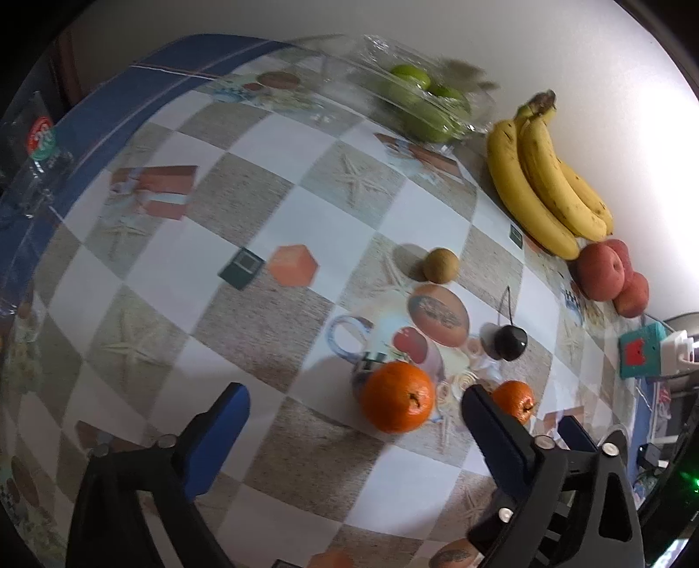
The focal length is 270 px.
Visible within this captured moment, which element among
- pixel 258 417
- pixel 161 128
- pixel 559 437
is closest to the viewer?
pixel 258 417

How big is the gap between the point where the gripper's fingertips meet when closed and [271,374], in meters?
0.048

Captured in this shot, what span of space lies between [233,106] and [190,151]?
6.7 cm

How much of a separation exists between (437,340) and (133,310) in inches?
8.01

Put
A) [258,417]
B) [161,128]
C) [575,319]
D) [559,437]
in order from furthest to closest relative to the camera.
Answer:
[575,319], [559,437], [161,128], [258,417]

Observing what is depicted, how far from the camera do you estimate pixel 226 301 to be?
14.6cm

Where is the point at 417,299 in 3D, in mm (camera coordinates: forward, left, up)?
(179, -43, 5)

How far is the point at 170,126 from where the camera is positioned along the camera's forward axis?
158 mm

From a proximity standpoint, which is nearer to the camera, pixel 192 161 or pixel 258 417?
pixel 258 417

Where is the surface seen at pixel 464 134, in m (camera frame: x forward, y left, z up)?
(0.201, -0.105, 0.165)

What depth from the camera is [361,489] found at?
13.7cm

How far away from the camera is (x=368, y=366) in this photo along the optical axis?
15.9cm

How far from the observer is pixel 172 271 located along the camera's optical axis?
0.140 metres

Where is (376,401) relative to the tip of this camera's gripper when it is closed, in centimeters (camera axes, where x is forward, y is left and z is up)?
(-0.2, -1.2, -1.2)

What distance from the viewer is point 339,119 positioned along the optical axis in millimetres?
207

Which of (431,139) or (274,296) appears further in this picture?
(431,139)

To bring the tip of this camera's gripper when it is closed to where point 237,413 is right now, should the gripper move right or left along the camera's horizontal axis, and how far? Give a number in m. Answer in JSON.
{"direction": "left", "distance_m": 0.049}

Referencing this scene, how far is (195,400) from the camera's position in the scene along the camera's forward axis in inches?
5.01

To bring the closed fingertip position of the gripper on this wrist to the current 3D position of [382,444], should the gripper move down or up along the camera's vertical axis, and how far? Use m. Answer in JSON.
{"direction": "down", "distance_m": 0.049}

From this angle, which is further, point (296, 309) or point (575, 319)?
point (575, 319)

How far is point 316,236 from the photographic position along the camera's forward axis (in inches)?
6.73

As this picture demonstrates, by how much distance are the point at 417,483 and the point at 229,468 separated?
0.390ft

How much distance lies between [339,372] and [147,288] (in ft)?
0.439

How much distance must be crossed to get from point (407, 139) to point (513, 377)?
242mm

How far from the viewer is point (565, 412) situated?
194mm

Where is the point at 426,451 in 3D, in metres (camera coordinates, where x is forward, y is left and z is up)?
(0.154, -0.048, -0.095)

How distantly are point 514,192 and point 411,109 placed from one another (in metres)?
0.127
